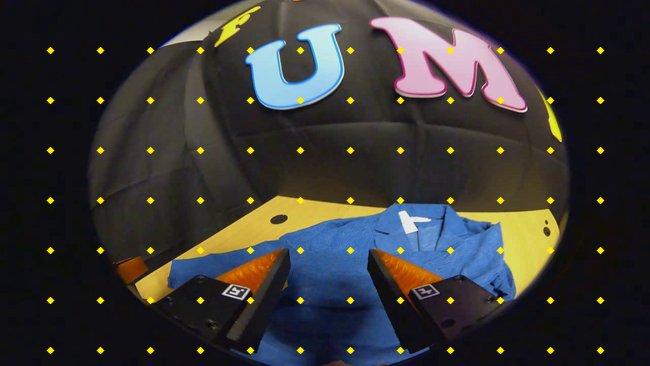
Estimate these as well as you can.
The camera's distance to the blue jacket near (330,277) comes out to 227 mm.
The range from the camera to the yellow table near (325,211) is 505 mm.
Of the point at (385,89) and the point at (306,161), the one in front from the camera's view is the point at (385,89).
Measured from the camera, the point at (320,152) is 454 mm away.
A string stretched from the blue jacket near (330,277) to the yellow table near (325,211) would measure 288 mm.
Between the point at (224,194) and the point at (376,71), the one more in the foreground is the point at (376,71).
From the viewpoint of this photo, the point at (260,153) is 540 mm away.
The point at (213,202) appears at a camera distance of 638 mm.
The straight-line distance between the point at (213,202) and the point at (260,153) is 384 mm.
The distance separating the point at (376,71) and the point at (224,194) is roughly 786 mm.
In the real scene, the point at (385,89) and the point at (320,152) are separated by 263 mm, point to point.
